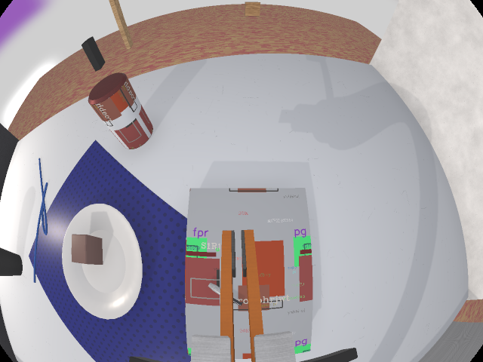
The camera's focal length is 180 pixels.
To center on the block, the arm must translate left.
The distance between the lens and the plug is sixteen centimetres.
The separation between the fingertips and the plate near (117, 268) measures twenty-one centimetres.
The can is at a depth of twenty centimetres.
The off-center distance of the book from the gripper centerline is four centimetres right.
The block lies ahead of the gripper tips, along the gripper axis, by two centimetres.
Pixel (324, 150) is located twenty-four centimetres from the end effector's fingertips.
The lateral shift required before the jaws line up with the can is sixteen centimetres left.
